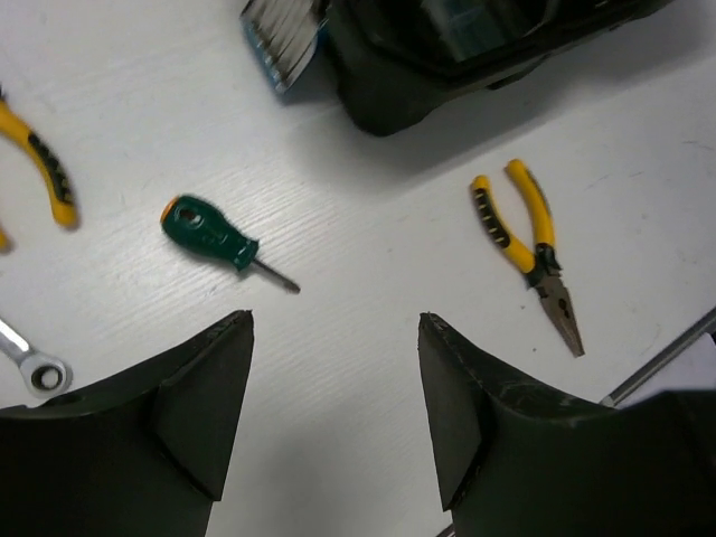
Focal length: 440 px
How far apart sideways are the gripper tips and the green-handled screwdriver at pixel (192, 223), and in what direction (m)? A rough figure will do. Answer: left: 0.09
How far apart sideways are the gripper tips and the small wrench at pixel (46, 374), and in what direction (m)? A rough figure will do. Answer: left: 0.18
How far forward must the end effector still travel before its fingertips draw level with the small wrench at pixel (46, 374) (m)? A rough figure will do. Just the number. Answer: 0.03
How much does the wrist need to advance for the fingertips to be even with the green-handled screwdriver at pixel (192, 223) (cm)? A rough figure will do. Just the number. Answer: 11
